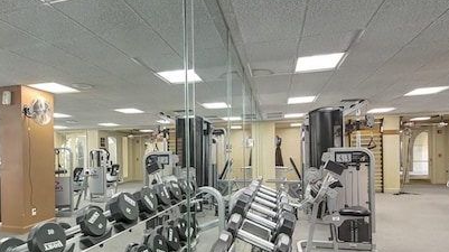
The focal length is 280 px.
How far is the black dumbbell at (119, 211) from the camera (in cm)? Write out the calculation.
Edges: (121, 192), (121, 230)
Actual size ≈ 25.0 cm
Size in pixels = 230 − 192 = 38 px
Depth = focal length × actual size ÷ size in pixels = 280 × 25.0 ÷ 38 = 184.2 cm
